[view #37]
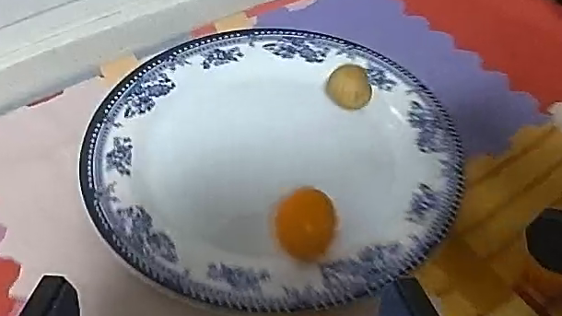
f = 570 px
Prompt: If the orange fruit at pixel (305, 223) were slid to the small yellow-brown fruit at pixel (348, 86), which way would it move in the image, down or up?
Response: up

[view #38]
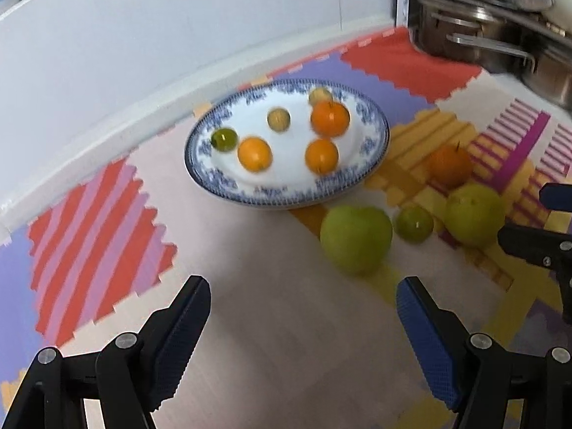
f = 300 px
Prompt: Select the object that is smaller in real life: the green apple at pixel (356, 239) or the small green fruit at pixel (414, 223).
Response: the small green fruit

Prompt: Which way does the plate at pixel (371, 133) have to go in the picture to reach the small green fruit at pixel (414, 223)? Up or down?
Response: down

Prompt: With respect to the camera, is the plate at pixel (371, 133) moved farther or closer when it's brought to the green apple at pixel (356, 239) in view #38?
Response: closer

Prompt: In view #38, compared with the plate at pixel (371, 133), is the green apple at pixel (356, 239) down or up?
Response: down

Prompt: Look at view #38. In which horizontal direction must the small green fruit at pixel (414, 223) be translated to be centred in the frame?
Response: left

